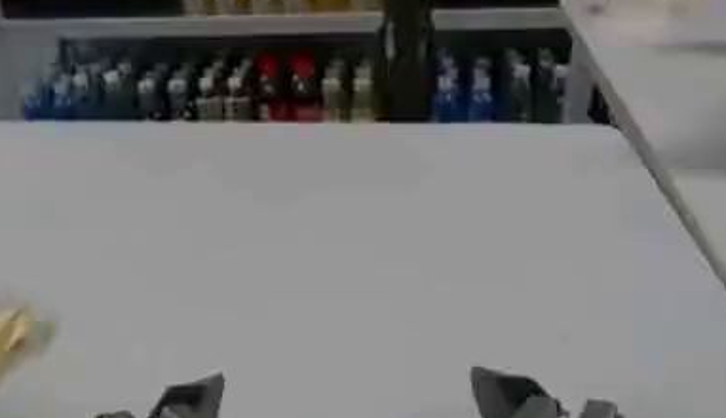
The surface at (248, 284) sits forty-three centimetres from the camera.
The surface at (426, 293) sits forty-one centimetres from the camera.
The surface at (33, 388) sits thirty-four centimetres from the camera.
